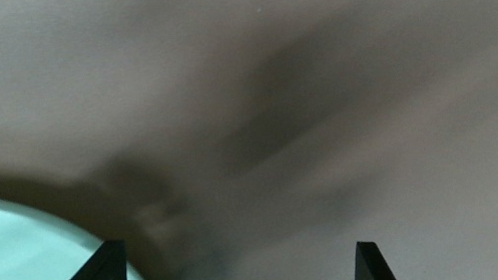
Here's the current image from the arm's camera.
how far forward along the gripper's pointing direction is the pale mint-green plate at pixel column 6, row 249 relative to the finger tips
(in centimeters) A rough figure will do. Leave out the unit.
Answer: 1
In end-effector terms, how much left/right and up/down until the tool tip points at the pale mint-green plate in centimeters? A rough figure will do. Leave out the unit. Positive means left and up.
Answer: 11, -1
